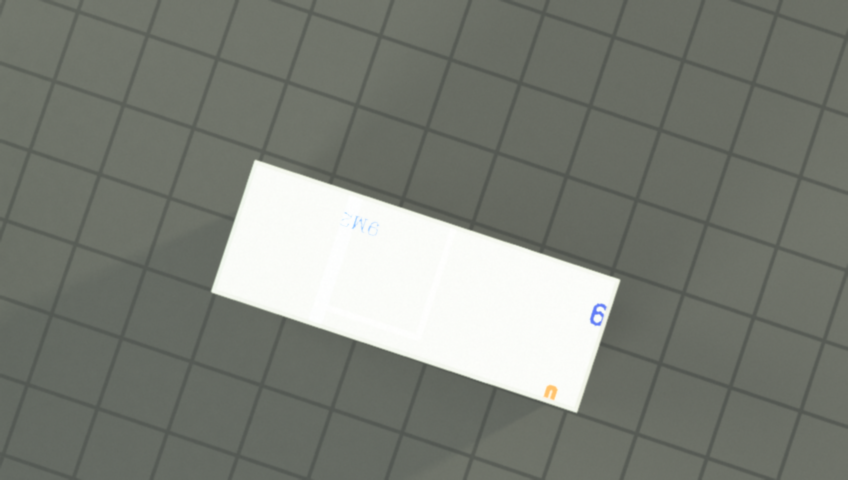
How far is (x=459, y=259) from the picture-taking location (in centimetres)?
45.9

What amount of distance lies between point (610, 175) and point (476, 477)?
73 millimetres

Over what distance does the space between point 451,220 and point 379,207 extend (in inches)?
3.63

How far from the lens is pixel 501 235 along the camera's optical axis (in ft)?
1.805

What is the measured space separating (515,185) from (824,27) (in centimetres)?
7.7

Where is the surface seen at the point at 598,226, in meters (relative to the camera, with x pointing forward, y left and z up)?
(0.550, -0.039, 0.003)

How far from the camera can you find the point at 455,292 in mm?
458

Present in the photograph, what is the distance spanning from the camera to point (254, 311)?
0.549 metres

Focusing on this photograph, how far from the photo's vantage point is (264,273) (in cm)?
45.9

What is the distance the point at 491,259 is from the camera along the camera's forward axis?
18.06 inches

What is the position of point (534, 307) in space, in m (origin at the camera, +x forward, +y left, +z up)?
(0.458, -0.020, -0.012)

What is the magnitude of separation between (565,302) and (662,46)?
0.111 metres

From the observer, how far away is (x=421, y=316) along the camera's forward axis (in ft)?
1.504

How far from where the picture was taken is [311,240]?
1.506 ft

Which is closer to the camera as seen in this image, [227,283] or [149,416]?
[227,283]

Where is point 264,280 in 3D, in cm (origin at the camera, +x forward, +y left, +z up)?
(45.9, 2.9, -0.7)

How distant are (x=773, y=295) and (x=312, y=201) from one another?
134mm

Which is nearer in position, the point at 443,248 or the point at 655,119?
the point at 443,248

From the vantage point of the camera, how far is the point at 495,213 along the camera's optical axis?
55.0 cm

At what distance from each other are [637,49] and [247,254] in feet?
0.428
